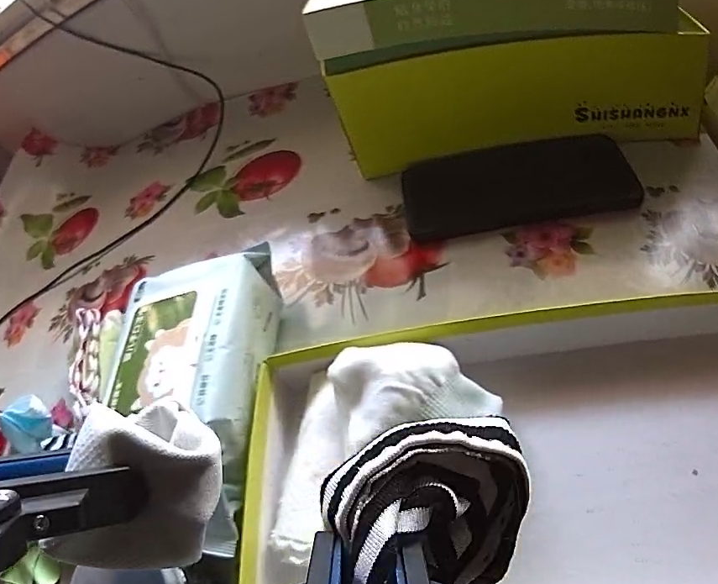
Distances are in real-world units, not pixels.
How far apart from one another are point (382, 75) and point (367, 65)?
0.01m

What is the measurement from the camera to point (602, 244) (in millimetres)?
300

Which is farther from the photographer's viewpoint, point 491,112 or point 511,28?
point 491,112

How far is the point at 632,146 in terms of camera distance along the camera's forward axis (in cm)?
35.0

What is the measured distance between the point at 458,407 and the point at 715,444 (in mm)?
133

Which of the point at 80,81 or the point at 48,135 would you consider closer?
the point at 80,81

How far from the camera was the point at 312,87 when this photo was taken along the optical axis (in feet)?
1.71

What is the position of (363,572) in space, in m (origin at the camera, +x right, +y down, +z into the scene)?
(0.001, 0.059, 0.097)

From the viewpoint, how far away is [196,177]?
1.614 feet

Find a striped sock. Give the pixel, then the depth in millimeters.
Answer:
(427,481), 110 millimeters

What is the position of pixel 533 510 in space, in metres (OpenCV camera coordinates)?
(0.082, 0.097, 0.213)

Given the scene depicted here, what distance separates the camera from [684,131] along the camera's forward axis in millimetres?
336

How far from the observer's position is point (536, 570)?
195 millimetres

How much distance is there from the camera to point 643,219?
0.30 metres

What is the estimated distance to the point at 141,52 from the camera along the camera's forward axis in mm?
499

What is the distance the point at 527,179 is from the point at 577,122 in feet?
0.22

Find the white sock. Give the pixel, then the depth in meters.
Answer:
[385, 380], 0.224 meters

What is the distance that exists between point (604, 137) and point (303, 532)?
13.22 inches
